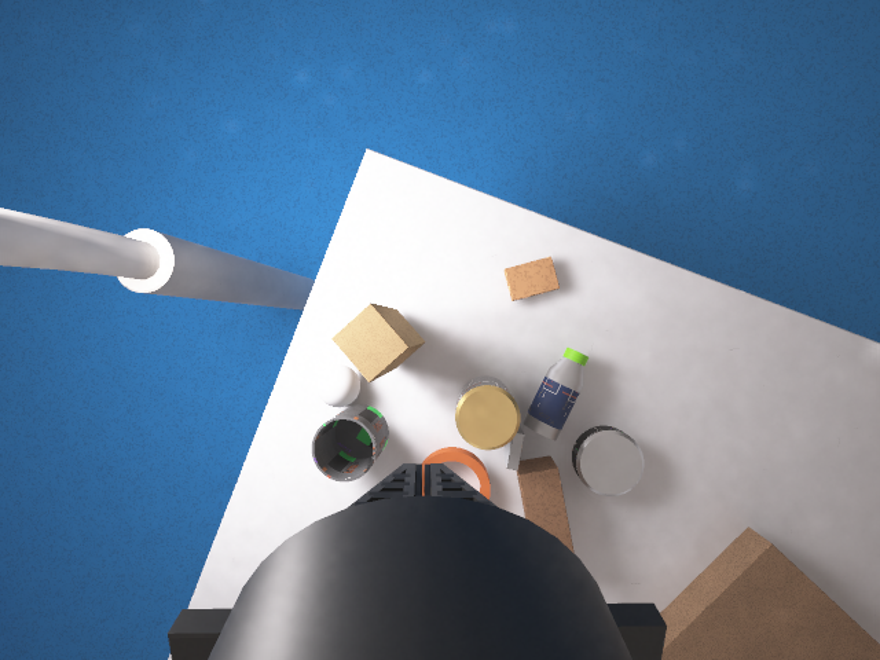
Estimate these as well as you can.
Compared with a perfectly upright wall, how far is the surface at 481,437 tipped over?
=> About 89°
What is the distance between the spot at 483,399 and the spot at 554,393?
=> About 11 centimeters
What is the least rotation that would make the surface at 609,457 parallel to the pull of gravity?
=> About 90°
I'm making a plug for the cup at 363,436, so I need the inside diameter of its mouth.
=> About 7 centimeters
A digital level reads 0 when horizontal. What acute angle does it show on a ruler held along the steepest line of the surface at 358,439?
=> About 0°
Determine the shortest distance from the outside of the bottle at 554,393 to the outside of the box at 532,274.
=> About 8 centimeters
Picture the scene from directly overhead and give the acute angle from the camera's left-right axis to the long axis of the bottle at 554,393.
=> About 64°
